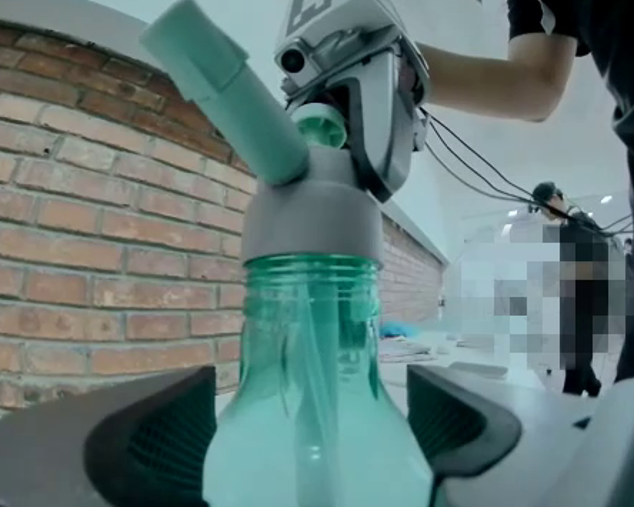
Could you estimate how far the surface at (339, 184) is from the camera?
83 millimeters
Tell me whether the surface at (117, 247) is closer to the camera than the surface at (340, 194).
No
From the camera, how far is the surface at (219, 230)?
463 millimeters
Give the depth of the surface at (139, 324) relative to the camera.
305 millimeters
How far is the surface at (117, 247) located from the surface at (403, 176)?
438 millimeters
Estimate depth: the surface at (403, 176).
94 millimeters
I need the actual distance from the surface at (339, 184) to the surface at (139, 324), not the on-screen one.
419 millimeters
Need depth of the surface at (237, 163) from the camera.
523 millimeters
